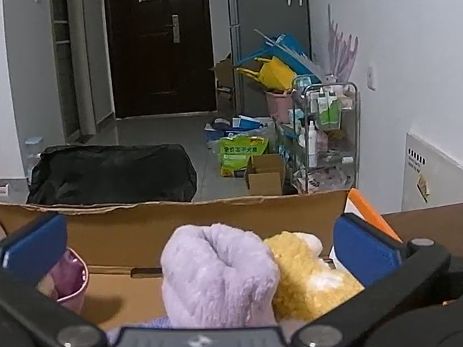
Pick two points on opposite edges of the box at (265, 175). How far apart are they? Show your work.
Physical span ≈ 19.7 cm
Edge pixels: (245, 175), (284, 175)
Apparent span = 284 - 245 = 39 px
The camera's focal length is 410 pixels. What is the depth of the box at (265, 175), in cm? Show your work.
Distance = focal length × physical span / apparent span = 410 × 19.7 / 39 = 207.1 cm
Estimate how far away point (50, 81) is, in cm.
320.1
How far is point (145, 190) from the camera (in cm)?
110.8
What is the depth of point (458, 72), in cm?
92.0
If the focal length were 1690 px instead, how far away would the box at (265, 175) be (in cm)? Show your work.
Distance = focal length × physical span / apparent span = 1690 × 19.7 / 39 = 853.7 cm
